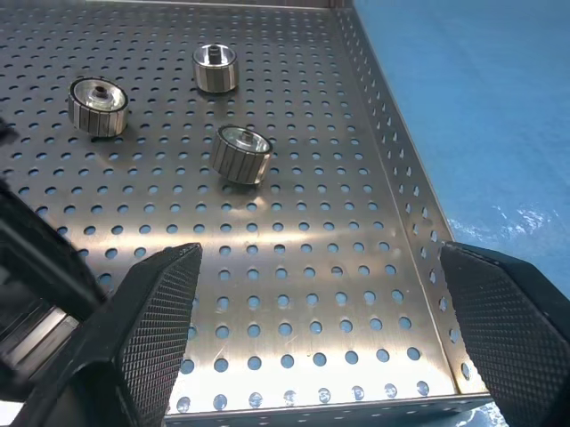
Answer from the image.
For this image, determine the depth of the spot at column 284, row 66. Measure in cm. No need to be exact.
33

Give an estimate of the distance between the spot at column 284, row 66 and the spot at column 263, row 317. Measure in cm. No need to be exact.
24

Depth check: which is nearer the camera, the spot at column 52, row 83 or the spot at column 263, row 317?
spot at column 263, row 317

